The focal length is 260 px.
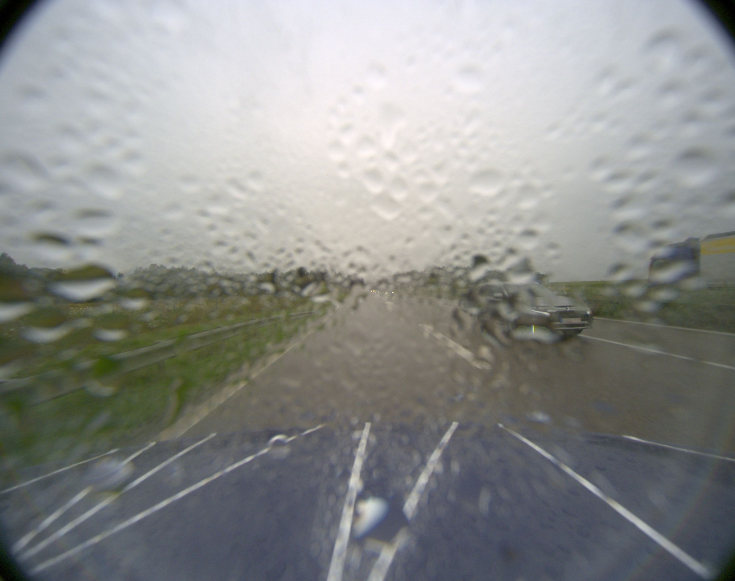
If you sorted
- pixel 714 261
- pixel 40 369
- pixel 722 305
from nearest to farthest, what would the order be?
1. pixel 40 369
2. pixel 722 305
3. pixel 714 261

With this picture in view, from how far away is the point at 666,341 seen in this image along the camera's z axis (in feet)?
22.7

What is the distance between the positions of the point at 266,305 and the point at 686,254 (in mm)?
29171

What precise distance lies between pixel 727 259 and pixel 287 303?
29734mm

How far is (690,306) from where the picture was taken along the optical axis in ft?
29.2

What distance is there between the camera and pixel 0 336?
324 inches

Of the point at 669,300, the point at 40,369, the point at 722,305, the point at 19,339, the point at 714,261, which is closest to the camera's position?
the point at 40,369

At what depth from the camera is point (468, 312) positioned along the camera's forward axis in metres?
10.7

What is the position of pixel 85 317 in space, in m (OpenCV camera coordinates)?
(-11.88, 1.02, 10.82)

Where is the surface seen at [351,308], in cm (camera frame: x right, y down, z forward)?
(-160, 136, 2328)

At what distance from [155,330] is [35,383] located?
6.20 m

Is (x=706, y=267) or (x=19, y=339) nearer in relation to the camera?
(x=19, y=339)

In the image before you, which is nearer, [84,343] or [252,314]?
[84,343]

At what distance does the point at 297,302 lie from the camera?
29257 millimetres

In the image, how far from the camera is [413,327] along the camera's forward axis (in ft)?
34.5

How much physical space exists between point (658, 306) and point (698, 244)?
10319mm

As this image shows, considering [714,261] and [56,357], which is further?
[714,261]

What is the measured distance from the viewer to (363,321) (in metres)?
13.4

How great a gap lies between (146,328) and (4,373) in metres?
5.38

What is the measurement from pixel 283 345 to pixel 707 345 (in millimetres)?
11128

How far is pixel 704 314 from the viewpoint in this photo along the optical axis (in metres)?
8.11

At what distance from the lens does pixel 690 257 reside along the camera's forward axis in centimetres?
1499

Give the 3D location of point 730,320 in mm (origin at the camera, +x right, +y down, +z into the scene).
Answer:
(10573, 791, 7557)
